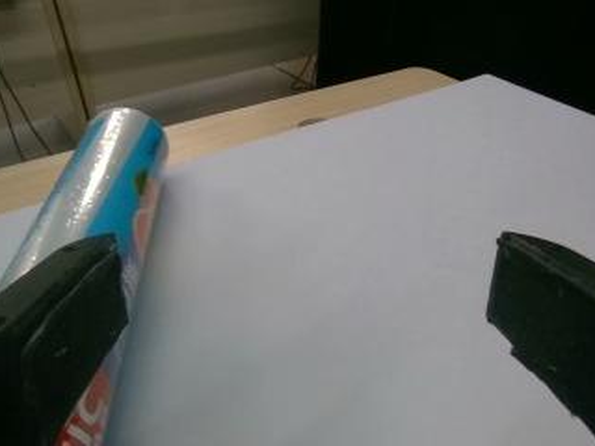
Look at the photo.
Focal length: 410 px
What's the depth of point (452,164) in this frame? -> approx. 35.4 cm
How far away from the viewer does point (290,329) sit? -> approx. 21.7 cm
Is distance camera to point (13,65) smaller than 61 cm? -> nope
How far is point (25,47) from where the picture was taken? -> approx. 108.8 cm
